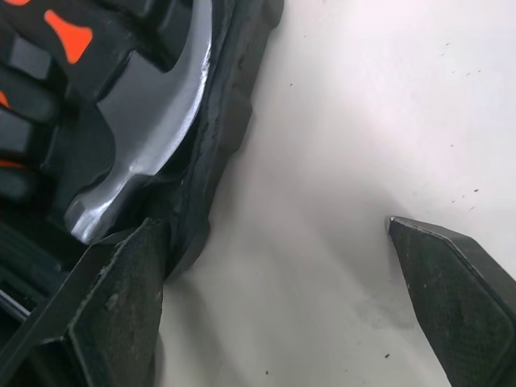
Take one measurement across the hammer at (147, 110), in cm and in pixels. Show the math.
Actual span ≈ 7.9 cm
Edges: (67, 227), (211, 17)
Apparent span = sqrt((211 - 67)^2 + (227 - 17)^2) = 255 px
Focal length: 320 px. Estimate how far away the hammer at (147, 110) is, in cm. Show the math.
Distance = focal length * actual span / apparent span = 320 * 7.9 / 255 = 9.9 cm
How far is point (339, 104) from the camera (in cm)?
10.6
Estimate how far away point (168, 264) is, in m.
0.097
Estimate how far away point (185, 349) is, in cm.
12.5
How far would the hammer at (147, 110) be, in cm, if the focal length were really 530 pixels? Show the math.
Distance = focal length * actual span / apparent span = 530 * 7.9 / 255 = 16.4 cm
